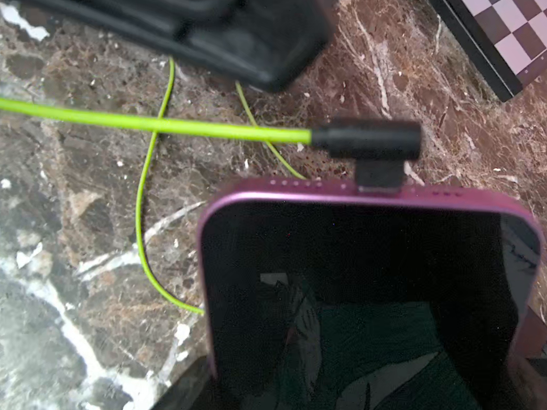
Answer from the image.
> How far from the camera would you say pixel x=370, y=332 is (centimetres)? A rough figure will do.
roughly 8 centimetres
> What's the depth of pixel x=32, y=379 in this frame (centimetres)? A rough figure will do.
roughly 21 centimetres
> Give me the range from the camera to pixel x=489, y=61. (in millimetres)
roughly 289 millimetres
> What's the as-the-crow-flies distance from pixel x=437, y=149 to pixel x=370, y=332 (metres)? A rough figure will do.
roughly 0.24 metres
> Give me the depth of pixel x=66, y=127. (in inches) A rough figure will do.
roughly 9 inches
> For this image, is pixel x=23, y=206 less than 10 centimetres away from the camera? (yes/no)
no
